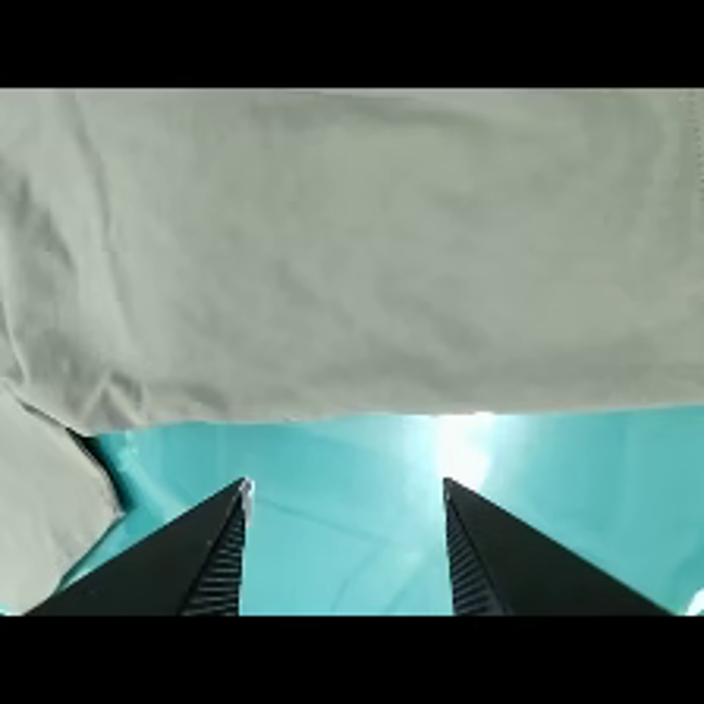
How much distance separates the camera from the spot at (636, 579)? Looks like 296 mm.
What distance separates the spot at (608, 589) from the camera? The depth is 116 mm.
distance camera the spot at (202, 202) 357 mm from the camera.
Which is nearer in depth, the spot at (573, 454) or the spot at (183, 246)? The spot at (573, 454).
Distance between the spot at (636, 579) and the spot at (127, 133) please Somewhere around 315 mm.
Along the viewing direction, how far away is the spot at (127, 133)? I'd say 366 mm.
